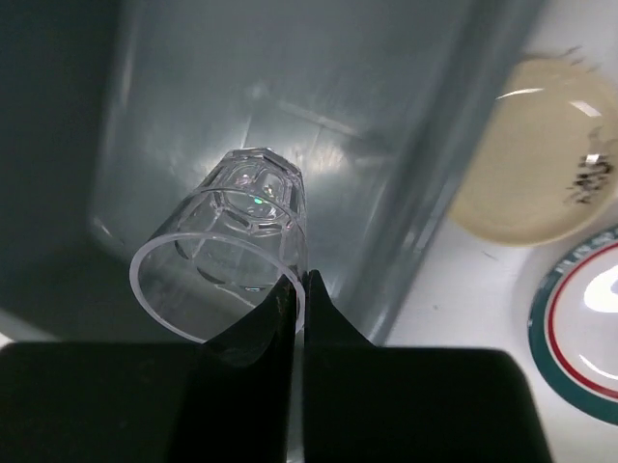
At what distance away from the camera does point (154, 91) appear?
384 millimetres

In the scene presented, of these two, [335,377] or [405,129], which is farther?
[405,129]

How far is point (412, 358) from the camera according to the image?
0.03m

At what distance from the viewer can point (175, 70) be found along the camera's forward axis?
0.37m

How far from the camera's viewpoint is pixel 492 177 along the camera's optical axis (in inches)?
12.98

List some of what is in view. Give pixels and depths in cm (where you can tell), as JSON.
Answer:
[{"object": "bin", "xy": [291, 107], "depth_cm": 35.7}, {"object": "clear cup", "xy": [224, 258]}]

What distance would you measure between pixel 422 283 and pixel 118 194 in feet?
1.14

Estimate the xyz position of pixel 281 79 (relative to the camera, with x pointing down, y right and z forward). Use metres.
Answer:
(-0.139, -0.034, 0.352)

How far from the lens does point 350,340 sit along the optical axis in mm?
81

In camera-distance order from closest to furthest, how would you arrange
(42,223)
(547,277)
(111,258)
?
(547,277), (42,223), (111,258)

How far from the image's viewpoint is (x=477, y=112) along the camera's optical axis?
7.72 inches

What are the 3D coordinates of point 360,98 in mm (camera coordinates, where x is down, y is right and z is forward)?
(-117, 39, 340)

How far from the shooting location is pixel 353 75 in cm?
33.7

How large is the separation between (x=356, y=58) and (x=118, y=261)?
0.34 meters

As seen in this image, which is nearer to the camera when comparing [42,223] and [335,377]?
[335,377]

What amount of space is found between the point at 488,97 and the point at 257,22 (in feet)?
0.79

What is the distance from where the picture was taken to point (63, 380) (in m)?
0.03

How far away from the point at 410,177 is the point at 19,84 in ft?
1.09
